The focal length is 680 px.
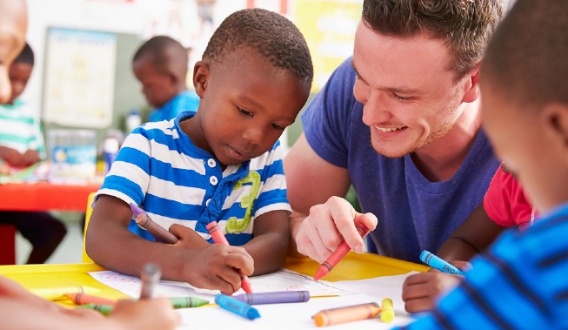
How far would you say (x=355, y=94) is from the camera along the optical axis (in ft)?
4.04

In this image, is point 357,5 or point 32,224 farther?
point 357,5

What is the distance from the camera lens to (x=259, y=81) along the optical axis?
1.12 metres

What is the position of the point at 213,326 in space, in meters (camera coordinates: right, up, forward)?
(-0.08, -0.17, 0.72)

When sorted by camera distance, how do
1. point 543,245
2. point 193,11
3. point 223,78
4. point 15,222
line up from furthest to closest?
point 193,11 → point 15,222 → point 223,78 → point 543,245

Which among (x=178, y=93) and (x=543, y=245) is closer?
(x=543, y=245)

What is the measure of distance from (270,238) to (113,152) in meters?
1.69

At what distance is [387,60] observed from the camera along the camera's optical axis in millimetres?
1114

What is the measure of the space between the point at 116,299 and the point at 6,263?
5.75ft

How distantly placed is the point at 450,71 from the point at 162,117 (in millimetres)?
2017

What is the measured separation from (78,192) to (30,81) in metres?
2.21

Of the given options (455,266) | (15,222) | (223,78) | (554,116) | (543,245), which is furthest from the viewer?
(15,222)

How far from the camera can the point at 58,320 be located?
525 millimetres

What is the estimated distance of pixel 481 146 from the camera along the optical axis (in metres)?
1.28

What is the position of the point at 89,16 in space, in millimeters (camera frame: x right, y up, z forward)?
(-1178, 899, 4118)

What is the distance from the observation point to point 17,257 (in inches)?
134

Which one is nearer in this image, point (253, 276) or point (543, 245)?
point (543, 245)

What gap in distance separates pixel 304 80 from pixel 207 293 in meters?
0.44

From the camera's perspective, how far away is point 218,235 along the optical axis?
3.06 ft

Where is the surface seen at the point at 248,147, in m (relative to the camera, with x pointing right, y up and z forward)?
(-0.06, 0.03, 1.13)

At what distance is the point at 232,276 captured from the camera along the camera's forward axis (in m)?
0.86

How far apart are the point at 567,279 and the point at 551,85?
0.48 feet

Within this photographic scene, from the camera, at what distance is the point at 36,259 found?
277cm
